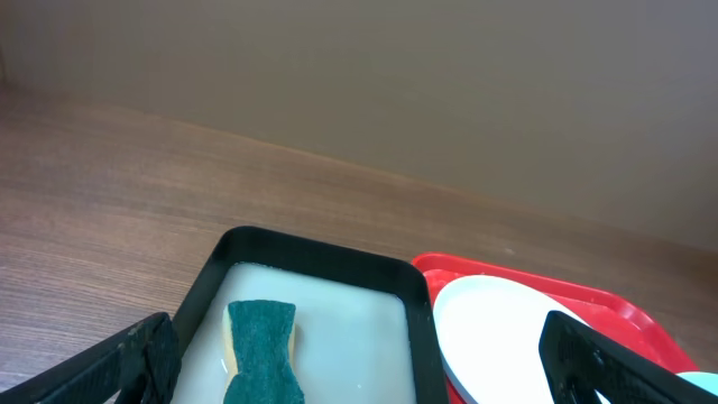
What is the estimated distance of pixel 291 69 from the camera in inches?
21.63

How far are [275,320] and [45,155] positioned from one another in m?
0.368

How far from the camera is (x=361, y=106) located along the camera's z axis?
57.5 cm

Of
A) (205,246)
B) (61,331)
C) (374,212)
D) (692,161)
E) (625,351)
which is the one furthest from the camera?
(692,161)

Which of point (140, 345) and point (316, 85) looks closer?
point (140, 345)

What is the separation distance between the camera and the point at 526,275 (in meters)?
0.432

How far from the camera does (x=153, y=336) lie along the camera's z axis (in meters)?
0.086

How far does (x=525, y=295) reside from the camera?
1.310 feet

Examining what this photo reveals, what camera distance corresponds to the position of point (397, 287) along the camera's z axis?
0.356 metres

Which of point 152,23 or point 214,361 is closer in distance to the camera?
point 214,361

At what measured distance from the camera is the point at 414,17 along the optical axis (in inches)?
19.94

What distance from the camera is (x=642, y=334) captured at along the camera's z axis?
0.414m

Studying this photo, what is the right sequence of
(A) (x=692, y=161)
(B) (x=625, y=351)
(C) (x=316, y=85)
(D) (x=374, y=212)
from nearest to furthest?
(B) (x=625, y=351)
(D) (x=374, y=212)
(C) (x=316, y=85)
(A) (x=692, y=161)

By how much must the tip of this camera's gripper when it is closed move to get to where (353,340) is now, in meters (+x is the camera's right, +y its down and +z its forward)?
(-0.004, 0.081, 0.207)

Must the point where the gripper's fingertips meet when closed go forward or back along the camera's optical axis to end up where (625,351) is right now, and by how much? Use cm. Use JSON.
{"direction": "back", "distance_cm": 2.6}

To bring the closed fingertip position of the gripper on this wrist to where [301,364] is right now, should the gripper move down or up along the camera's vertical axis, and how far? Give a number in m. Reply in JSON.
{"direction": "down", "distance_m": 0.087}

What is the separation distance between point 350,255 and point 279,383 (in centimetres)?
14.0

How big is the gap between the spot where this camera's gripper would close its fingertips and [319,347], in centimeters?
21.2

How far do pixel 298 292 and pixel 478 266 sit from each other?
216 millimetres

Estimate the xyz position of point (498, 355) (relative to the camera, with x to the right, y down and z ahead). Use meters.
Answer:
(0.127, 0.139, 0.331)

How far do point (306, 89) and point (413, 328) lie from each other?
1.304 feet

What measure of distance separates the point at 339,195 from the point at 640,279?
0.461 meters

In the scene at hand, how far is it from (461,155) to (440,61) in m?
0.160

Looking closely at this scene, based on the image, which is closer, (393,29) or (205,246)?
(205,246)

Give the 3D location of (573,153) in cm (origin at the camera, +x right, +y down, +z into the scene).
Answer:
(36.0, -8.3, 60.7)

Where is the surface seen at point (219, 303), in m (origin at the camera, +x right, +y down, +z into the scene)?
(-0.116, 0.083, 0.299)

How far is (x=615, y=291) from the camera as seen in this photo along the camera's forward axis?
1.605ft
